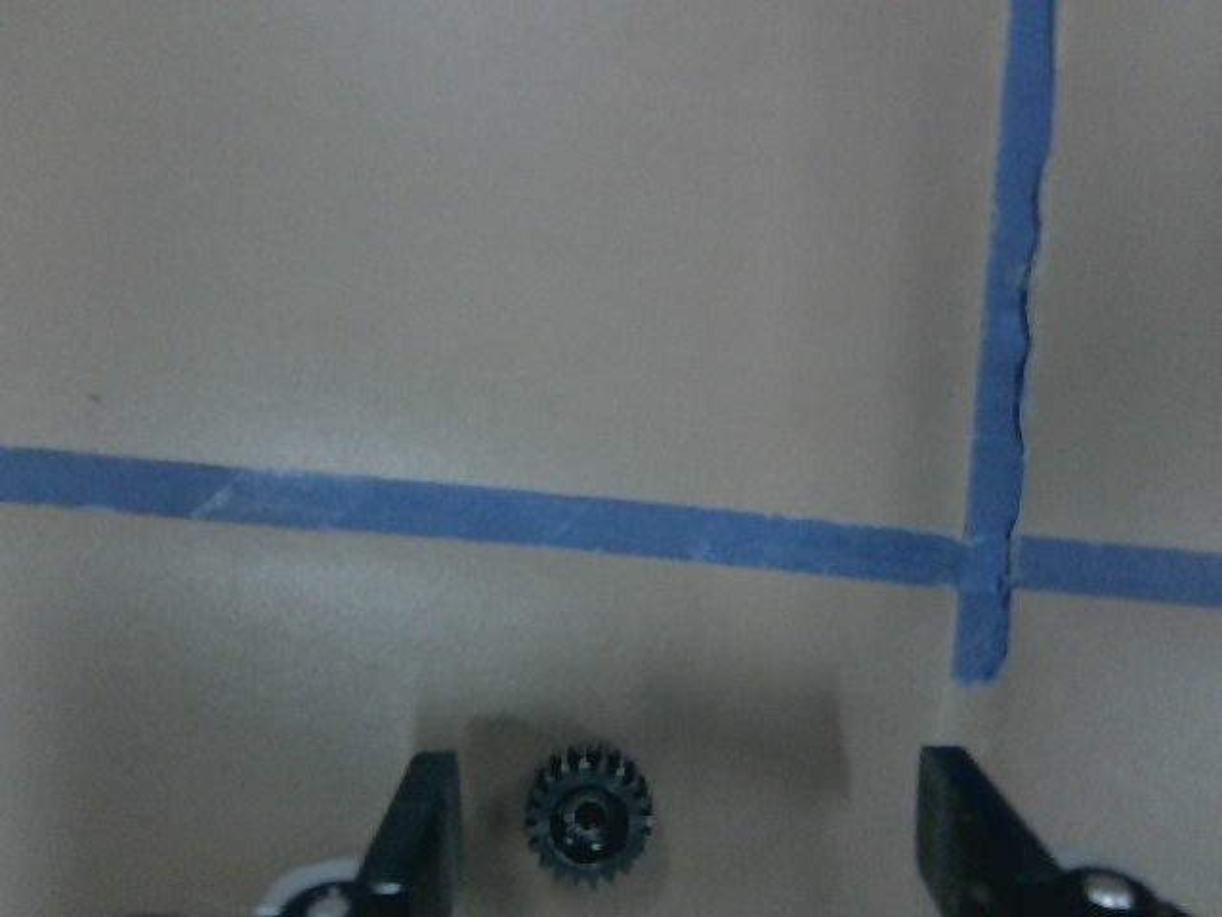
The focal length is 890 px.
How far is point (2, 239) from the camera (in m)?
0.162
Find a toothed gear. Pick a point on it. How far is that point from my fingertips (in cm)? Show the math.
Where the fingertips would meet: at (684, 779), depth ≈ 16.0 cm
Toothed gear: at (587, 807), depth ≈ 15.5 cm
Ahead = object depth - fingertip depth = 15.5 - 16.0 = -0.5 cm
Right of the fingertips ≈ -1.8 cm
Down from the fingertips ≈ 0.3 cm
Total distance = √(ahead² + right² + down²) = √((-0.5)² + (-1.8)² + 0.3²) = 1.9 cm
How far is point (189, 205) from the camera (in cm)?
16.3
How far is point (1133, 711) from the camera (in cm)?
16.1
